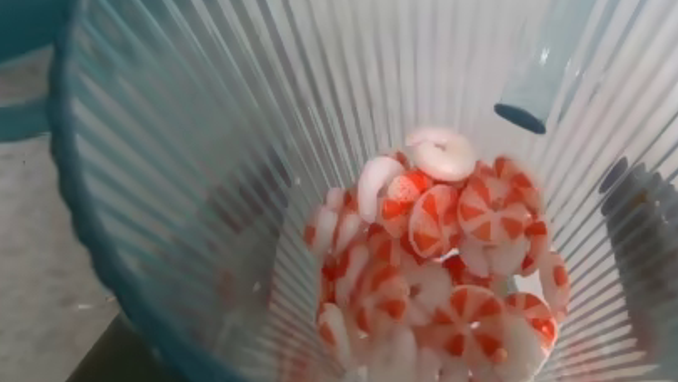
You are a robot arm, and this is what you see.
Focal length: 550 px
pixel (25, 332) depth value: 22 cm
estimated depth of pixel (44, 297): 22 cm
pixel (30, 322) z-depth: 22 cm
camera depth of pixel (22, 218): 22 cm
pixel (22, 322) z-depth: 22 cm
